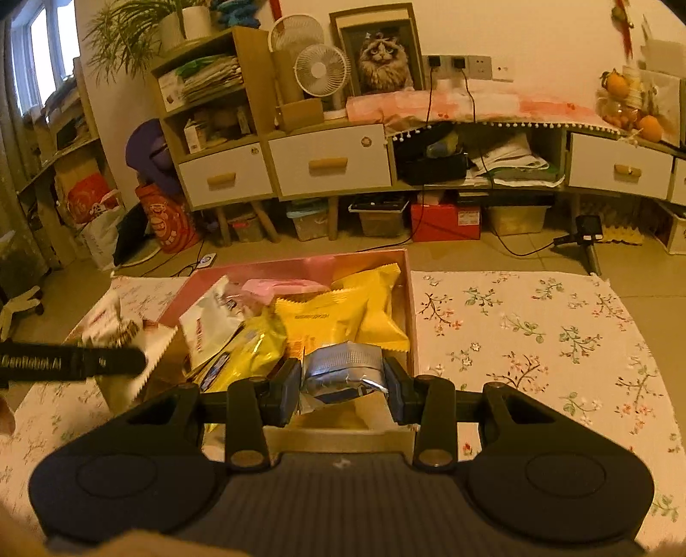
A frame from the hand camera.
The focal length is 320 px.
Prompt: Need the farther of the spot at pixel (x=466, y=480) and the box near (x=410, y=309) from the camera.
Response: the box near (x=410, y=309)

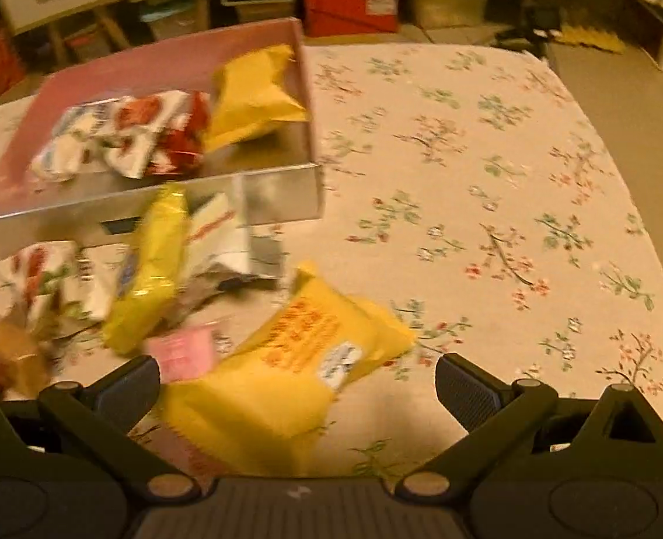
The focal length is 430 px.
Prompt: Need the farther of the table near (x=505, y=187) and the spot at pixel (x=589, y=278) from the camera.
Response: the table near (x=505, y=187)

